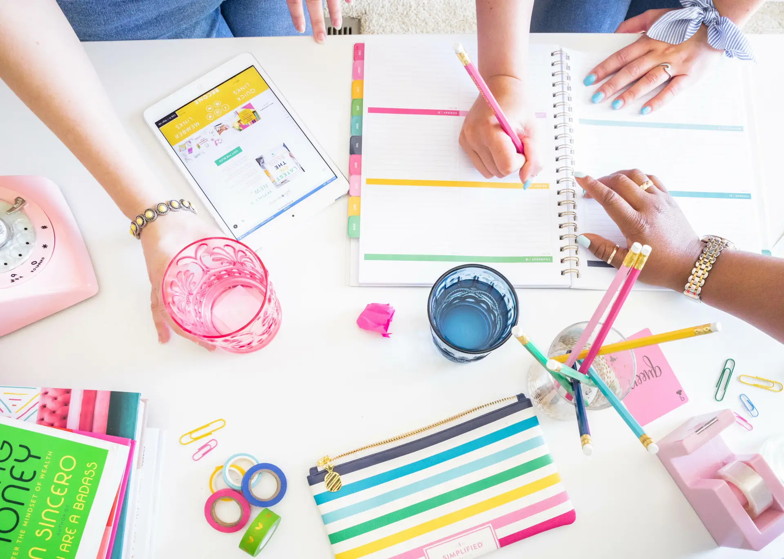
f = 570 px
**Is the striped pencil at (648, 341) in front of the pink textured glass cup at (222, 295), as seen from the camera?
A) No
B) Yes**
B) Yes

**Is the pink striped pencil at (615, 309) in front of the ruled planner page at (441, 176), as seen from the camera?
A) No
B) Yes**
B) Yes

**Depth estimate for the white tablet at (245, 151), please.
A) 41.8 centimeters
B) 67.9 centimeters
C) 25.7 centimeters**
B) 67.9 centimeters

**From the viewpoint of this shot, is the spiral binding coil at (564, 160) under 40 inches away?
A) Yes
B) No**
A) Yes

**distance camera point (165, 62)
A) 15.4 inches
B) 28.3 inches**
B) 28.3 inches

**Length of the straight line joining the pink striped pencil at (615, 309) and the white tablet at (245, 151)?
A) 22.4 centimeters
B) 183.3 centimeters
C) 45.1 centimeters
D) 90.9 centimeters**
C) 45.1 centimeters

